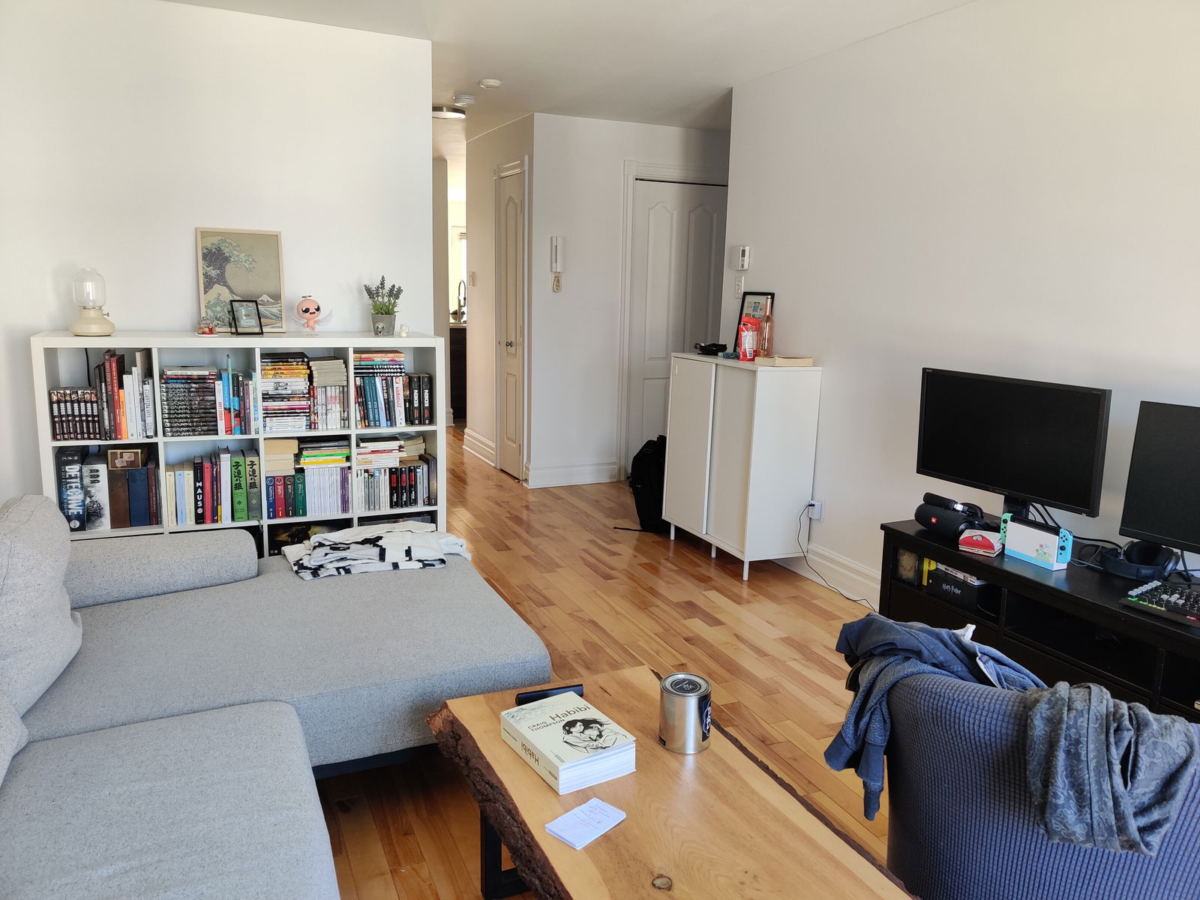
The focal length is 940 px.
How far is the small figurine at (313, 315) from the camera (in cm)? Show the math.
Edge pixels: (297, 302), (325, 325)
True size ~ 14.5 cm
Size in pixels = sqrt((325 - 297)**2 + (325 - 302)**2) = 36 px
Distance = focal length * true size / size in pixels = 940 * 14.5 / 36 = 378.6 cm
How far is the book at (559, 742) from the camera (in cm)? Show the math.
Edge pixels: (501, 712), (634, 771)
True size ~ 29.0 cm
Size in pixels = sqrt((634 - 501)**2 + (771 - 712)**2) = 145 px
Distance = focal length * true size / size in pixels = 940 * 29.0 / 145 = 188.0 cm
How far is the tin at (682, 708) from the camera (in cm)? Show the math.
Edge pixels: (686, 672), (684, 753)
True size ~ 16.7 cm
Size in pixels = sqrt((686 - 684)**2 + (753 - 672)**2) = 81 px
Distance = focal length * true size / size in pixels = 940 * 16.7 / 81 = 193.8 cm
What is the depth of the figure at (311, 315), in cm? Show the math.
Edge pixels: (301, 296), (330, 320)
True size ~ 15.3 cm
Size in pixels = sqrt((330 - 301)**2 + (320 - 296)**2) = 38 px
Distance = focal length * true size / size in pixels = 940 * 15.3 / 38 = 378.5 cm
